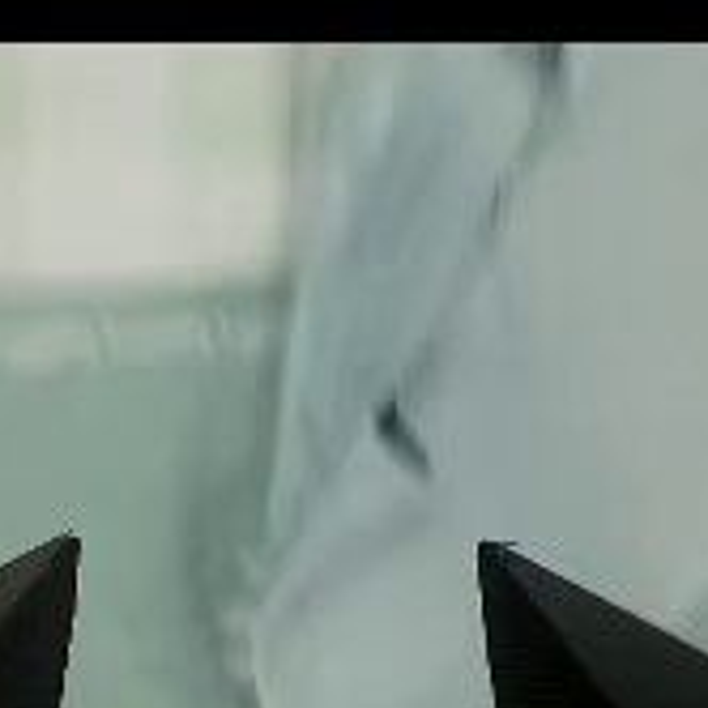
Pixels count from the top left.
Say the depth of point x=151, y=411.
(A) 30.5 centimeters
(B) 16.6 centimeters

(A)

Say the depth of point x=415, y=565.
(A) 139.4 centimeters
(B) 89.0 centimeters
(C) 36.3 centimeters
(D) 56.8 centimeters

(C)

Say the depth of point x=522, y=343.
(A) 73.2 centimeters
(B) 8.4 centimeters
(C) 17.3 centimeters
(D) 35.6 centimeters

(D)

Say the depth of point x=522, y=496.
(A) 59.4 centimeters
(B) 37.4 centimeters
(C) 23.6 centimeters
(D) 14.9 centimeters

(B)

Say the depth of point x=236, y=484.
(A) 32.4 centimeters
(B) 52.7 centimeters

(A)

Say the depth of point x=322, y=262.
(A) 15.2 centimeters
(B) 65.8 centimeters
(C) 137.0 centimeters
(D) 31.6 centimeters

(D)

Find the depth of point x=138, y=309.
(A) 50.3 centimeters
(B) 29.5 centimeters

(B)

